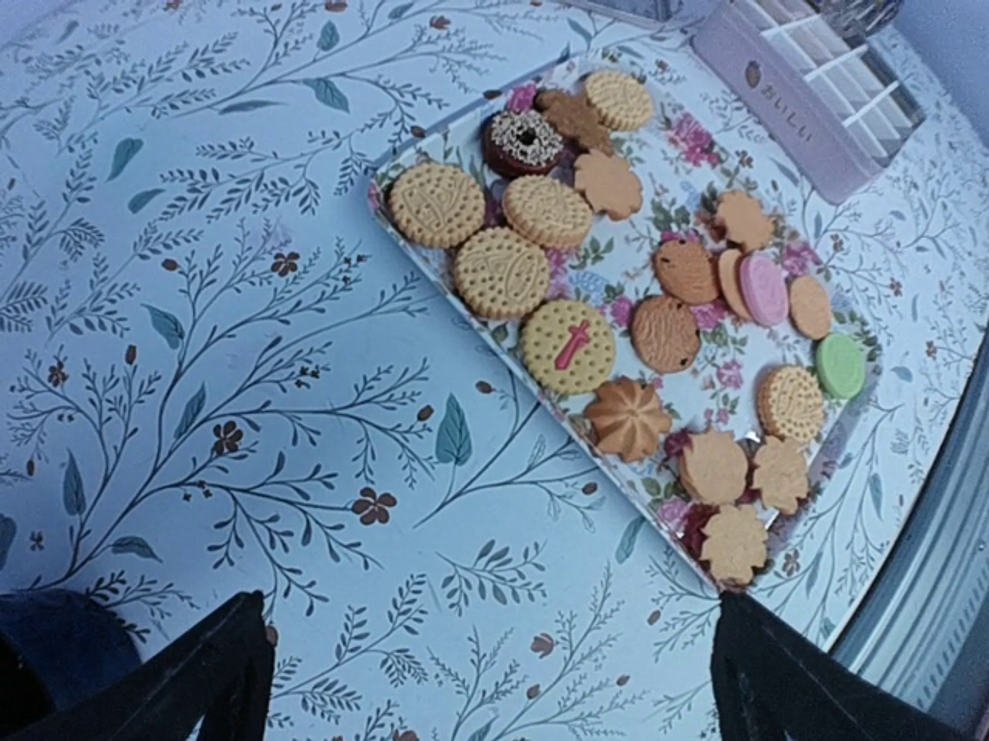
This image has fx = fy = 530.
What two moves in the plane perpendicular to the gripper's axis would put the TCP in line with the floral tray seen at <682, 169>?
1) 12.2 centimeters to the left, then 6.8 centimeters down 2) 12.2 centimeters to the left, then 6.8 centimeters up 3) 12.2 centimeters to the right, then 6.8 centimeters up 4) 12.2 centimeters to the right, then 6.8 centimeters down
3)
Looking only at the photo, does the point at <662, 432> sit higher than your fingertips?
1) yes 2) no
1)
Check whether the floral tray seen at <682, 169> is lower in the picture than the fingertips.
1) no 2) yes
1)
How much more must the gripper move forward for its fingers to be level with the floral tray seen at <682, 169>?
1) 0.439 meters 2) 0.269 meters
2)
